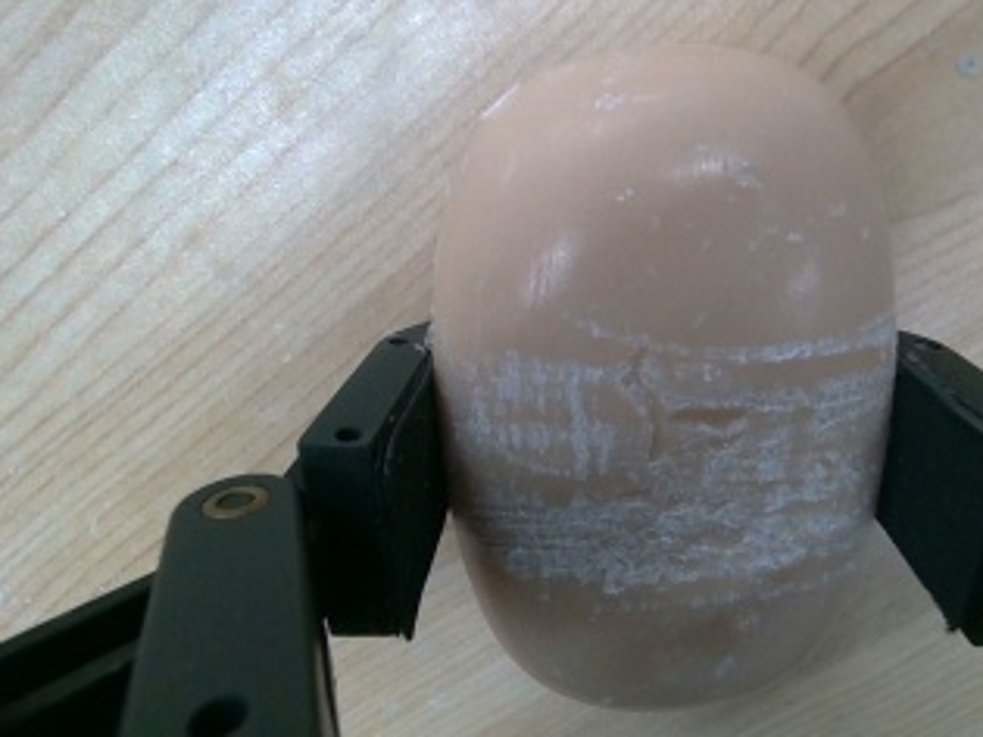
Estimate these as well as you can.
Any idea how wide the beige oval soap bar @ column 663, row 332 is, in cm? 5.0 cm
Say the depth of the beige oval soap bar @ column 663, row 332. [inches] 2.6 in
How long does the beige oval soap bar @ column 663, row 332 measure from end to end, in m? 0.073 m
